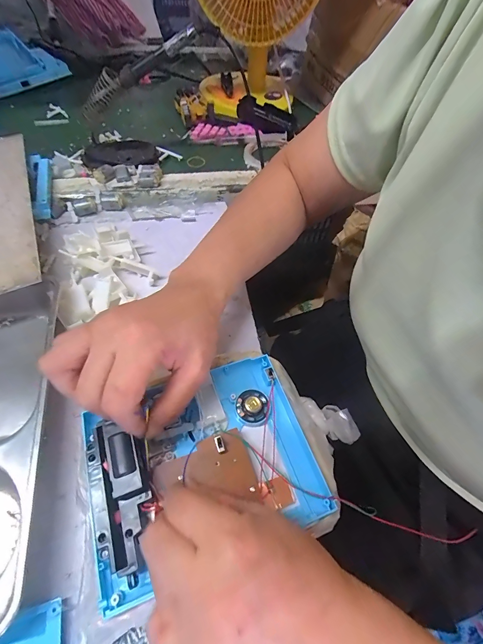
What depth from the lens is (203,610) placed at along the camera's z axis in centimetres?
14.2

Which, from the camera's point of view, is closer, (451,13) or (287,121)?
(451,13)

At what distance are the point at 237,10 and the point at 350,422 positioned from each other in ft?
2.058

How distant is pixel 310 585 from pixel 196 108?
0.681m

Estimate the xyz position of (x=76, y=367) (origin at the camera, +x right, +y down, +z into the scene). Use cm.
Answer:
(-10.4, 2.9, 19.6)

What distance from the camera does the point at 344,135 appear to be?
268 millimetres

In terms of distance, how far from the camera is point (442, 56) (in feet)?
0.618

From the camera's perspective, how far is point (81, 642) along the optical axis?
18.5 cm

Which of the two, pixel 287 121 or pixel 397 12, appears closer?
pixel 397 12

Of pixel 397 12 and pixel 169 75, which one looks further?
pixel 169 75

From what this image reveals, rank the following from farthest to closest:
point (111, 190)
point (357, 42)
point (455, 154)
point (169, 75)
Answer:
point (169, 75), point (357, 42), point (111, 190), point (455, 154)

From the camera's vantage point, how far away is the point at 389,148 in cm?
24.1

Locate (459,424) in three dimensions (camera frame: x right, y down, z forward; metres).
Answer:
(0.141, 0.067, 0.200)

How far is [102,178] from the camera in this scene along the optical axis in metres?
0.448

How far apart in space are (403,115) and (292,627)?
31.4 centimetres

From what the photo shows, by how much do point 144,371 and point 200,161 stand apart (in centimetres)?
45.3

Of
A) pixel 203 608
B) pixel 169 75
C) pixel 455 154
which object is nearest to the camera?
pixel 203 608

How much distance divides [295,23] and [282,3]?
36mm

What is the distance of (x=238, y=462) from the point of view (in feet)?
0.780

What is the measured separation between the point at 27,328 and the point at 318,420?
314 mm

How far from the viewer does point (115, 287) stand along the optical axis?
1.130 feet

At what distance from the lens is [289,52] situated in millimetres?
687

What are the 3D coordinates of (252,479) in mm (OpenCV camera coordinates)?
(8, 119, 233)
